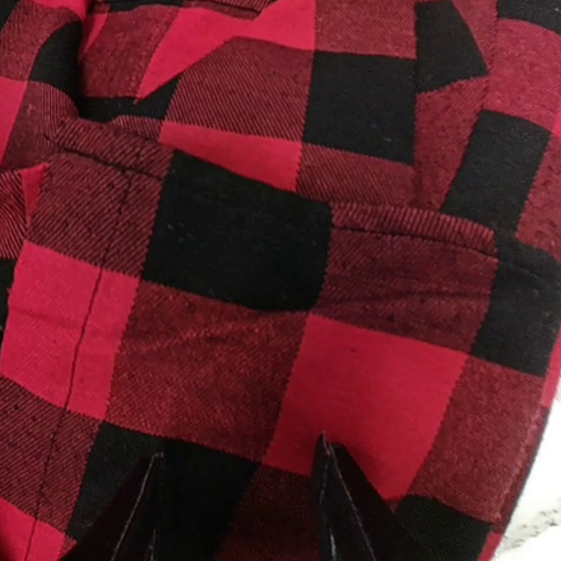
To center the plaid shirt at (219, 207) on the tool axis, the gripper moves 0.4 cm left and 5.4 cm up.
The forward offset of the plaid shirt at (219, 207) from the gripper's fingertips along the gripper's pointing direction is 2.8 cm.
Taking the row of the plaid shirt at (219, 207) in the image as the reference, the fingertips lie below it.
